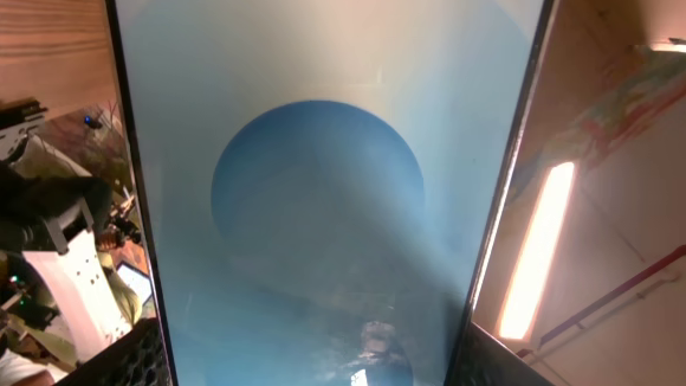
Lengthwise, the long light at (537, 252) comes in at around 101.5 cm.
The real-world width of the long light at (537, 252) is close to 15.7 cm.
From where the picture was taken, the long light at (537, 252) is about 206.9 cm away.
